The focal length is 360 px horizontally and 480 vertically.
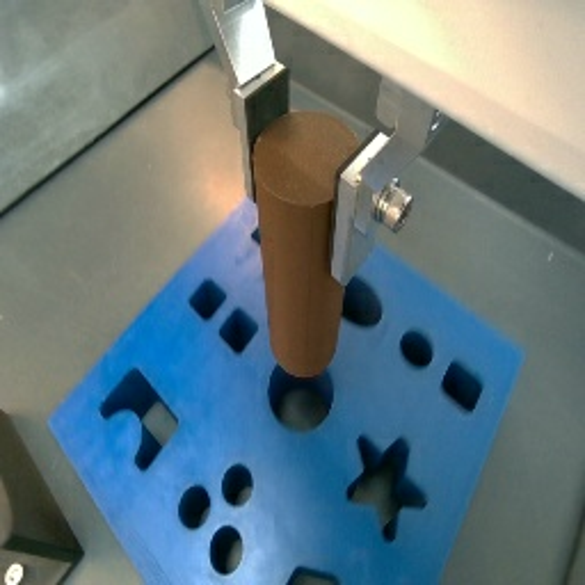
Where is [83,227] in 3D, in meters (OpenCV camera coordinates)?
(-0.216, -0.052, 0.378)

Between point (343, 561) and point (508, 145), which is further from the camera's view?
point (343, 561)

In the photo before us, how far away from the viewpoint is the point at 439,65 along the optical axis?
7.2 cm

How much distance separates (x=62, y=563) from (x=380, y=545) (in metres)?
0.202

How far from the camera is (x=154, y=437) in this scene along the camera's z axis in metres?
0.250

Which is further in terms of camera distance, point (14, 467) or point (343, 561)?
point (14, 467)

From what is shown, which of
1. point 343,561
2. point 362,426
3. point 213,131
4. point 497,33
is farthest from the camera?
point 213,131

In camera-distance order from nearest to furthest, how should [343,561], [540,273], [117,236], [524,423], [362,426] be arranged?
1. [343,561]
2. [362,426]
3. [524,423]
4. [540,273]
5. [117,236]

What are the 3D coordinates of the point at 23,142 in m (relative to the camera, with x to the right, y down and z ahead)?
(-0.295, -0.127, 0.398)

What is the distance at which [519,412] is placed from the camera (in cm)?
27.5

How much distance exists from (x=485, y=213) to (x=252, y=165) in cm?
31.0

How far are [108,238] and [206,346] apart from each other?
0.186 m

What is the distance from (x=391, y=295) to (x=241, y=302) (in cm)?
11.3

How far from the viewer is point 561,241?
0.339 metres

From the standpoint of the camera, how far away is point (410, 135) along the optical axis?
4.16 inches

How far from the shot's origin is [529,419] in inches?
10.72

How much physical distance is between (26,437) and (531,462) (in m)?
0.389

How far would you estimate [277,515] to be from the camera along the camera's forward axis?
8.07 inches

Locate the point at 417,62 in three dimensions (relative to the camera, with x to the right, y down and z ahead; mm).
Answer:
(28, -37, 75)

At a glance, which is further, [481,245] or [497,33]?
[481,245]

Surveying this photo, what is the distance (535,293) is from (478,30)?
1.042 ft

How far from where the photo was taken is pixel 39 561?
8.34 inches

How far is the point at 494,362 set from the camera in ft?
0.785
